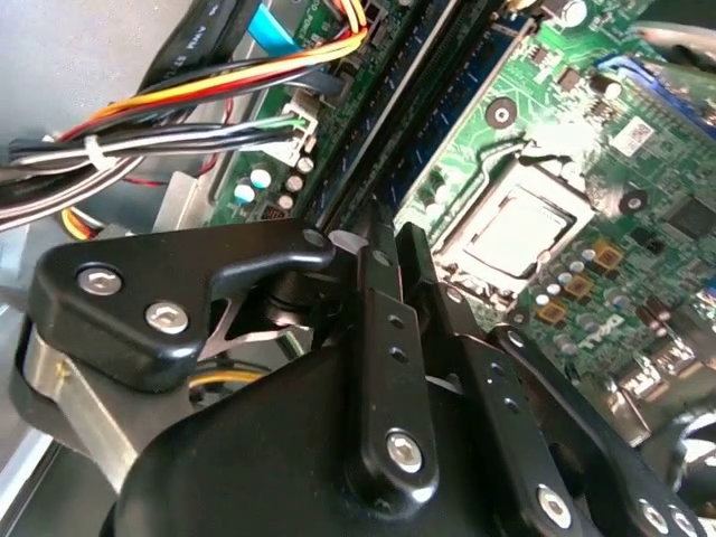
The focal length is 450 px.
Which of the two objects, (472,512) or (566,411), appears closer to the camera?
(472,512)

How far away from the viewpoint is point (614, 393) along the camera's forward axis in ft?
0.84

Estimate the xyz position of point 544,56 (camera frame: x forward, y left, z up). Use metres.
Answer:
(0.157, -0.067, 0.074)

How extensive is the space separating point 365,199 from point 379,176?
0.01 metres

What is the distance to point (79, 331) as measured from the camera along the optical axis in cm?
6.8

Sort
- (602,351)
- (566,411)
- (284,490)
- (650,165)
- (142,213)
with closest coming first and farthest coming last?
(284,490), (566,411), (650,165), (142,213), (602,351)

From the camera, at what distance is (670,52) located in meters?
0.13

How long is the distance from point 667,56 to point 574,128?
0.04 meters

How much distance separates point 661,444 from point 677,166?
122 mm

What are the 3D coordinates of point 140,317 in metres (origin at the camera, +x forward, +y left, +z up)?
(0.071, 0.035, -0.008)

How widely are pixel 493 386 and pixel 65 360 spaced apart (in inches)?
3.08

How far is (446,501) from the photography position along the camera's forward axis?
0.07 meters

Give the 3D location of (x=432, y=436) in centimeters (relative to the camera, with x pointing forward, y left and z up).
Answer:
(7.2, -1.2, -2.8)

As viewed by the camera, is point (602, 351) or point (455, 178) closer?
point (455, 178)

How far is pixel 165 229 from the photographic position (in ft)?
0.65

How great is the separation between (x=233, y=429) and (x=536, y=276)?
17.6cm

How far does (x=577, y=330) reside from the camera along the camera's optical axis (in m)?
0.23

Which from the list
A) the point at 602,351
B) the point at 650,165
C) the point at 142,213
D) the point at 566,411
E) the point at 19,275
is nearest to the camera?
the point at 566,411

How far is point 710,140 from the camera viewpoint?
175 millimetres

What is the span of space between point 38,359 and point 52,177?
7.1 cm

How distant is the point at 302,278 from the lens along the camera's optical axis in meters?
0.11

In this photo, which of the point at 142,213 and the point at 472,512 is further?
the point at 142,213

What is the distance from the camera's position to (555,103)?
166mm
